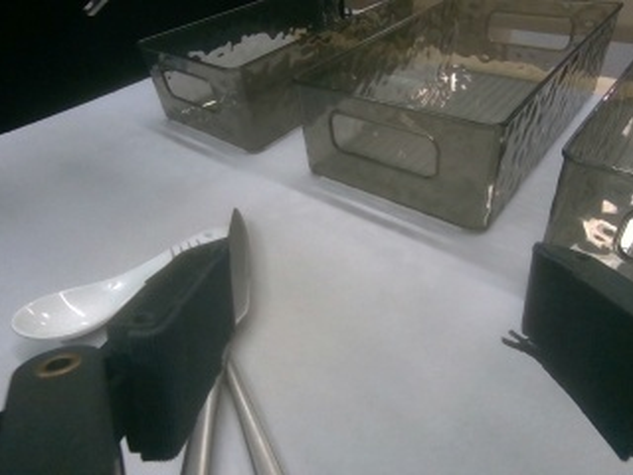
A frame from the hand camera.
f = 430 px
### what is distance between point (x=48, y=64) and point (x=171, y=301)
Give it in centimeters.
Approximately 61.9 cm.

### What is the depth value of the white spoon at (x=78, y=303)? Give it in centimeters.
Approximately 27.4 cm.

